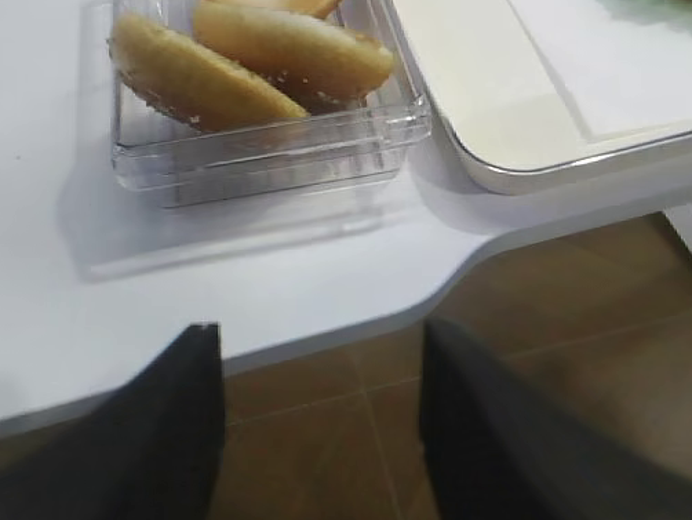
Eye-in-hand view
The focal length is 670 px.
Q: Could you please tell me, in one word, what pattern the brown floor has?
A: Tiled
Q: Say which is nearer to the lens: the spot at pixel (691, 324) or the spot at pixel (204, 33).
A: The spot at pixel (204, 33).
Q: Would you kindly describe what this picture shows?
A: A clear plastic container of bread pieces sits beside a pale metal-rimmed tray on a white table above a brown floor, with two dark gripper fingers in the foreground.
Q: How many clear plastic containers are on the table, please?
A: There is one clear plastic container on the table.
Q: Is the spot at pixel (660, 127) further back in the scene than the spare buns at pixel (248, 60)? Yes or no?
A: Yes.
